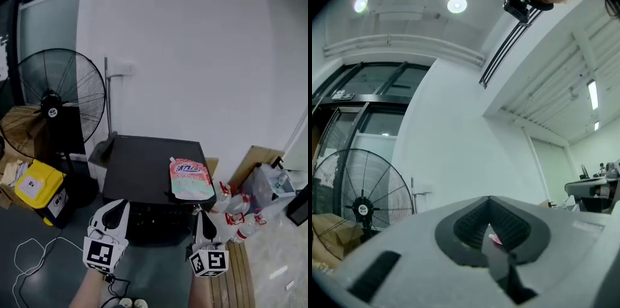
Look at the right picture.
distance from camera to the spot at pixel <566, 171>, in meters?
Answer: 2.453 meters.
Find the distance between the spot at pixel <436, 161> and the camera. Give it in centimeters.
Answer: 101.8 centimeters.
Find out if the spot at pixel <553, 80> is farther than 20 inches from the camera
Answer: Yes.
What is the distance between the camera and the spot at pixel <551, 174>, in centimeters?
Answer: 192.5 centimeters.
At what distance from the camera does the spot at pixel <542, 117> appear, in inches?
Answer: 74.2 inches.
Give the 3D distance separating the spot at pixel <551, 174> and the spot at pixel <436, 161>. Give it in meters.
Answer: 2.818 meters.
